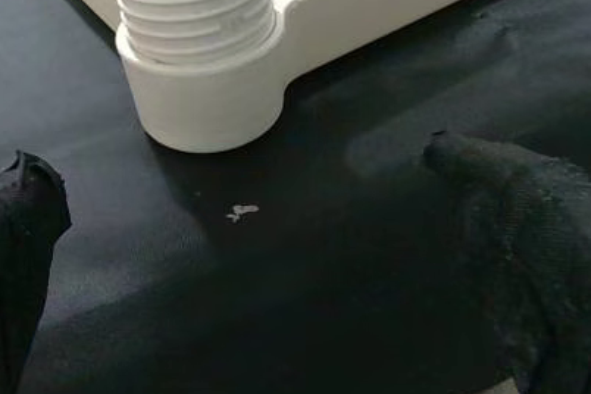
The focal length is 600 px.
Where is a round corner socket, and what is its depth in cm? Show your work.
Location: (209, 108)
Endpoints: (132, 92), (288, 79)
Span in pixels = √((288 − 132)² + (92 − 79)²) = 157 px
True span ≈ 4.9 cm
Distance from the camera = focal length × true span ÷ span in pixels = 600 × 4.9 ÷ 157 = 18.7 cm
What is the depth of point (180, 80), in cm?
17.2
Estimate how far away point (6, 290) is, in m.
0.08
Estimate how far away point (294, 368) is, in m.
0.16
